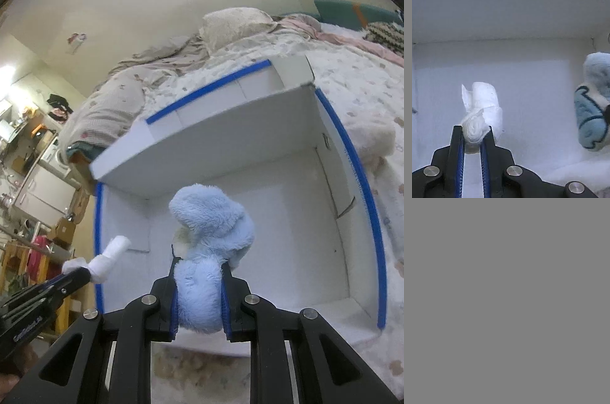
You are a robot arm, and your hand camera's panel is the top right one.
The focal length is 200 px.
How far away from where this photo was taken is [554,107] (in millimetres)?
314

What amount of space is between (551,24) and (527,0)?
7.8 centimetres

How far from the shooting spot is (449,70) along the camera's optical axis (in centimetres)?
28.3

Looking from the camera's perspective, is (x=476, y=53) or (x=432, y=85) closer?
(x=432, y=85)

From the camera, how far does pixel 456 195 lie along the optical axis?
0.070 m

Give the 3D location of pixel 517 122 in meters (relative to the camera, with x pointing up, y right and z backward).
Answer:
(-0.035, 0.009, -0.294)

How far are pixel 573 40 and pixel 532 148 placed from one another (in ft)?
0.661

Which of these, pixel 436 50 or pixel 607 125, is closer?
pixel 607 125

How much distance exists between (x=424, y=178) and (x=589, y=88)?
0.525 feet

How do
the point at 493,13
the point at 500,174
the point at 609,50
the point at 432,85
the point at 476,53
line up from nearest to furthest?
the point at 500,174 < the point at 493,13 < the point at 432,85 < the point at 476,53 < the point at 609,50

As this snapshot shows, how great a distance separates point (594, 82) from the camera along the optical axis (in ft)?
0.590

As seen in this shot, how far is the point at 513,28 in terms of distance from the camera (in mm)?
284

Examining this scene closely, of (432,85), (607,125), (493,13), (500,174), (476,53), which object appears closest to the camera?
(500,174)

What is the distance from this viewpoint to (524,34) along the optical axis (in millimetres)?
306

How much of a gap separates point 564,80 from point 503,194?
276 mm

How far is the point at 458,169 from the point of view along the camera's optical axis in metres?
0.084

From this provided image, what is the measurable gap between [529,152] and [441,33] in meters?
0.213

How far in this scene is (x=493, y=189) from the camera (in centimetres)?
7.5

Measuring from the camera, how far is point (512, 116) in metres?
0.294

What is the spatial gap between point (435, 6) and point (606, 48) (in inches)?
11.48

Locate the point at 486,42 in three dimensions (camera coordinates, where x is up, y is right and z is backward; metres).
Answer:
(0.088, -0.037, -0.305)

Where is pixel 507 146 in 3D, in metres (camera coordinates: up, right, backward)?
(-0.067, -0.004, -0.283)
